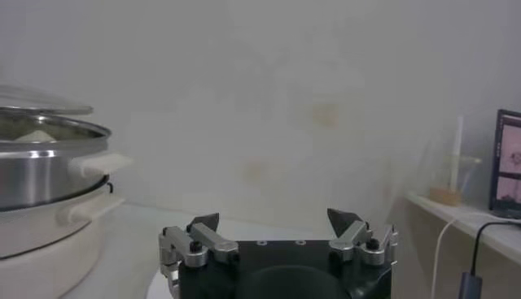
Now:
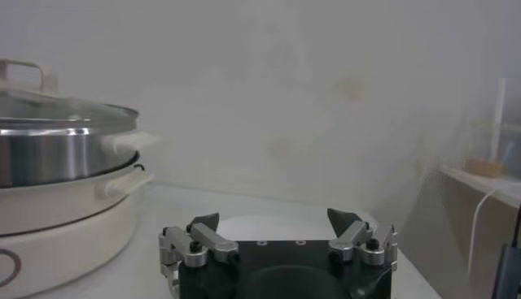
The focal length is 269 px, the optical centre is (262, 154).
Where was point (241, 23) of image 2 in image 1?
[221, 47]
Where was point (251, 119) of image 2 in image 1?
[227, 141]
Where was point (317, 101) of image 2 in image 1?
[293, 127]
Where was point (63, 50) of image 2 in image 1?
[31, 60]
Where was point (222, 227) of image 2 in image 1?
hidden
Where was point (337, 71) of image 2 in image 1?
[313, 99]
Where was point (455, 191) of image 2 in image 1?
[420, 217]
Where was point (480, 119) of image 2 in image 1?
[442, 150]
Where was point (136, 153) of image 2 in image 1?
[104, 177]
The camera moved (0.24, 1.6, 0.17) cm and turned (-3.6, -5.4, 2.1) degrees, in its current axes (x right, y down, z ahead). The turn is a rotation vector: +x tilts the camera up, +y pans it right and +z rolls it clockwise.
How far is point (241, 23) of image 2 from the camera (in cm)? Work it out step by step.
In image 1: (221, 47)
Lens distortion: small
Corrected for the turn = (221, 47) rotated by (3.6, 5.4, -2.1) degrees = (242, 29)
Disparity in y = 29 - 23 = 6 px, too small to triangulate
Depth ~ 65.0 cm
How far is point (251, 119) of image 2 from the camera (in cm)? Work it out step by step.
In image 1: (227, 141)
Lens distortion: small
Corrected for the turn = (227, 141) rotated by (3.6, 5.4, -2.1) degrees = (252, 125)
Disparity in y = 125 - 119 = 6 px, too small to triangulate
Depth ~ 69.3 cm
